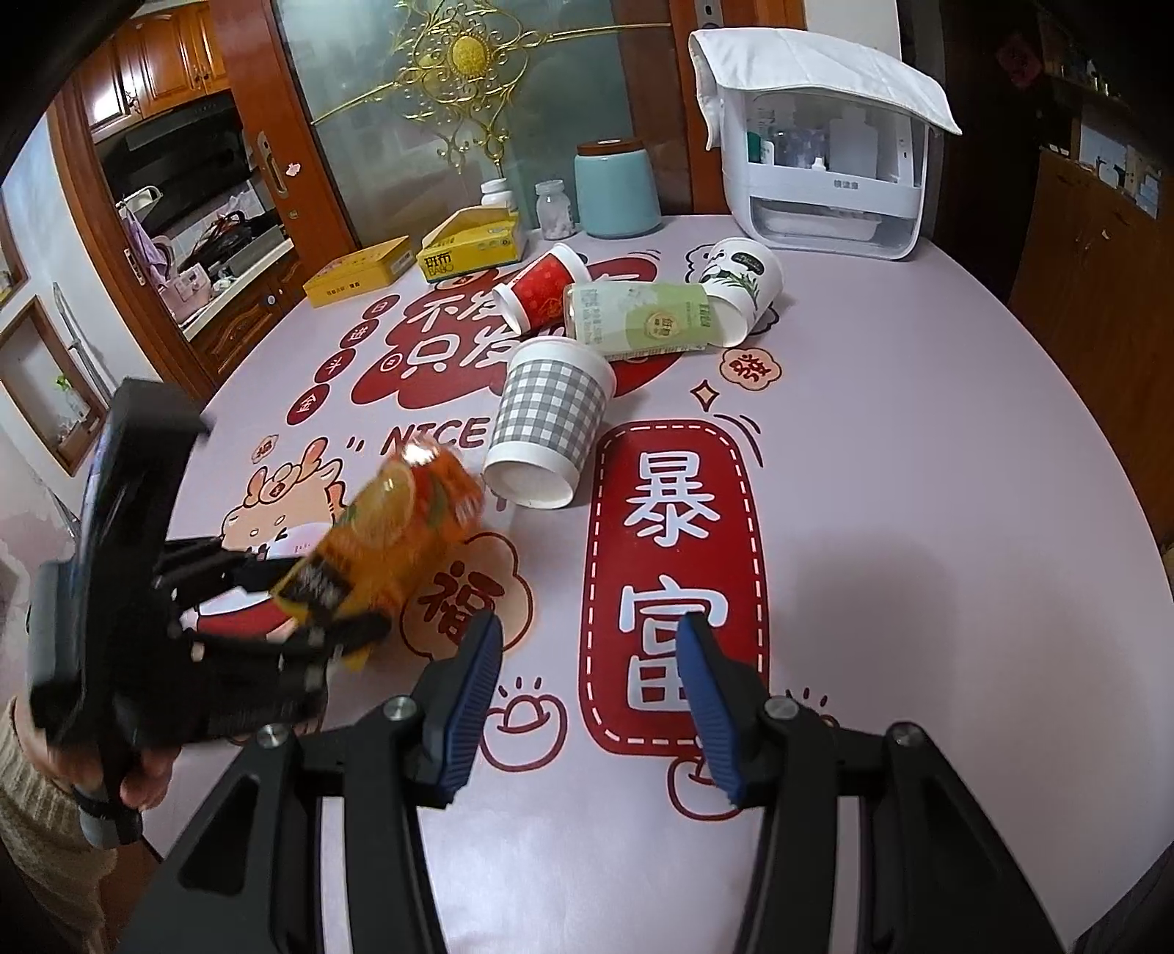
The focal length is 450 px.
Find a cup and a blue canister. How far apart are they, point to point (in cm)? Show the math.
Cup: pixel (560, 385), depth ≈ 24.5 cm
Blue canister: pixel (613, 170), depth ≈ 44.6 cm
Difference across the image ≈ 35.3 cm
Depth difference = 44.6 - 24.5 = 20.1 cm
Distance = sqrt(difference across the image^2 + depth difference^2) = sqrt(35.3^2 + 20.1^2) = 40.6 cm
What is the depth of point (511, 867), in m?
0.153
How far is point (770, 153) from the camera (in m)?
0.353
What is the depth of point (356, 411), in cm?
37.7
